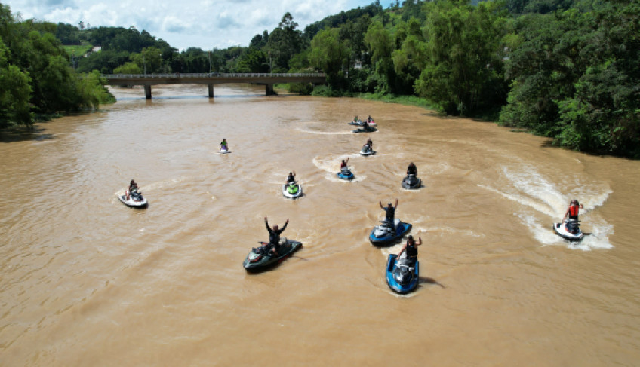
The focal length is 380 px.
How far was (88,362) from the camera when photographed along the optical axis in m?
8.56

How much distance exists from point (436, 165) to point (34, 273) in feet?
68.5

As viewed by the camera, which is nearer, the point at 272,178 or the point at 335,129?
the point at 272,178

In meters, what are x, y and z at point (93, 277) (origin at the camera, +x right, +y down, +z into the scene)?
(-7.04, 2.94, 11.86)

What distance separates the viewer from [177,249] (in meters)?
13.7

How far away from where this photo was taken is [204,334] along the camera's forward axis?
9.33 m

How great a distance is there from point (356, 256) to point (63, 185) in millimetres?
17127

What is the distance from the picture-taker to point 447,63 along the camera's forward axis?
4316 centimetres

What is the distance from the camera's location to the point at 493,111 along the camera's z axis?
42750mm

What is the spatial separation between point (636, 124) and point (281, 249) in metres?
23.8

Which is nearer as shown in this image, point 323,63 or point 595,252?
point 595,252

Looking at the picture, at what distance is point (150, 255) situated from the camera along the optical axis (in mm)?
13195

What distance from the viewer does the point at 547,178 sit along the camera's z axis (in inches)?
842

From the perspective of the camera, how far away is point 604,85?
2294 centimetres

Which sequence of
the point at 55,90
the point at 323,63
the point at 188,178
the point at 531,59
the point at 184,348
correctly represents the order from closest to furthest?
the point at 184,348
the point at 188,178
the point at 531,59
the point at 55,90
the point at 323,63

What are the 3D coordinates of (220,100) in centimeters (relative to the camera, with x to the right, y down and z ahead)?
(-1854, -1539, 7062)

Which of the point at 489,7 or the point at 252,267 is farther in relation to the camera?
the point at 489,7

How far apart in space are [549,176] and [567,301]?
1331cm

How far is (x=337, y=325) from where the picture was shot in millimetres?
9648

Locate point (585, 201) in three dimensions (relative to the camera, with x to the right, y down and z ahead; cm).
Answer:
(1236, 84, 1775)

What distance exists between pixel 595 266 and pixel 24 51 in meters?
52.3

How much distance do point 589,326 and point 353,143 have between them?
2287 cm

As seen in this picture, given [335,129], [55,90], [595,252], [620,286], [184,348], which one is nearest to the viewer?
[184,348]
